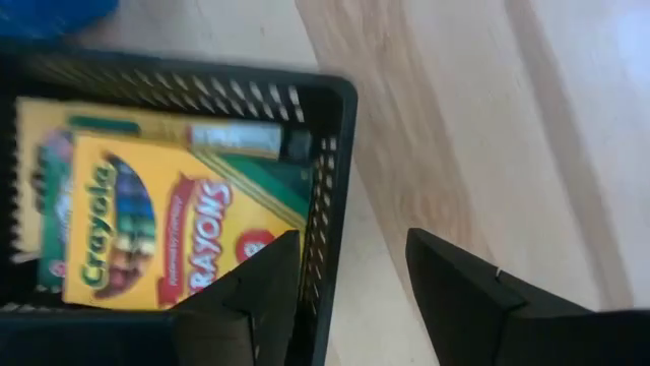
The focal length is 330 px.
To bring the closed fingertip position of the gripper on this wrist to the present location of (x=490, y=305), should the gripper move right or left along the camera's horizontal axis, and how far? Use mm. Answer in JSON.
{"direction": "right", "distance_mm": 21}

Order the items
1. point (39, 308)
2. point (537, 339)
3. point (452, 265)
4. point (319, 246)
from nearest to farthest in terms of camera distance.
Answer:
point (537, 339), point (452, 265), point (319, 246), point (39, 308)

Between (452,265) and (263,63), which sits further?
(263,63)

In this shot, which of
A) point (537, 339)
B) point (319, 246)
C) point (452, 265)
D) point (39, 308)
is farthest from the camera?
point (39, 308)

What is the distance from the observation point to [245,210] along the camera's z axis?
0.431ft

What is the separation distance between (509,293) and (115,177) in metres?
0.142

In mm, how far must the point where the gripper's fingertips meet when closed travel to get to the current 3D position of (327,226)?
12

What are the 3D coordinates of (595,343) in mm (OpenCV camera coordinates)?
(34, 20, 41)

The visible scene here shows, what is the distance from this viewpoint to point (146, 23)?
160 millimetres

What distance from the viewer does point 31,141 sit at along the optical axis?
0.144m

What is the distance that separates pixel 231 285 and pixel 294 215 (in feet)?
0.214

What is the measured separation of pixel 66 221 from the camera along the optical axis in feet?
0.463

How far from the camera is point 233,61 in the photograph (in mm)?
160

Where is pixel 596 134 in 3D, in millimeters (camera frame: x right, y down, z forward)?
(131, -25, 158)

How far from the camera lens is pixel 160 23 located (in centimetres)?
16.0

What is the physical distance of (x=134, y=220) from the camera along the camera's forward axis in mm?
133

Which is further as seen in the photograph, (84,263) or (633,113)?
(633,113)

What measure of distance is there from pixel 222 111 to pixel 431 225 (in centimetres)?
11.1

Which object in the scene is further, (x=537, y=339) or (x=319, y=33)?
(x=319, y=33)

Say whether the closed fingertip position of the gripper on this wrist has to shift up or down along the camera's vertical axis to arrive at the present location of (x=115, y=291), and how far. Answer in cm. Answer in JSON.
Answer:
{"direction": "down", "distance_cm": 2.5}

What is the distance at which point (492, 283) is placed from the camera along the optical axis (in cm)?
6.8

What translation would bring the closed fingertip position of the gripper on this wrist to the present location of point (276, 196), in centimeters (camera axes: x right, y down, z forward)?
(-3.0, -1.5, 2.2)

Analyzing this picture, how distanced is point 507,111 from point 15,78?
0.218m

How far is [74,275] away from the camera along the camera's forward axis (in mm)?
136

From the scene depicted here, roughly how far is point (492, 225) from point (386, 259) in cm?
5.6

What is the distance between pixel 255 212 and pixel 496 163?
11.8cm

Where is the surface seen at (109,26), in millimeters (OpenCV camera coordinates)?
(-108, -79, 161)
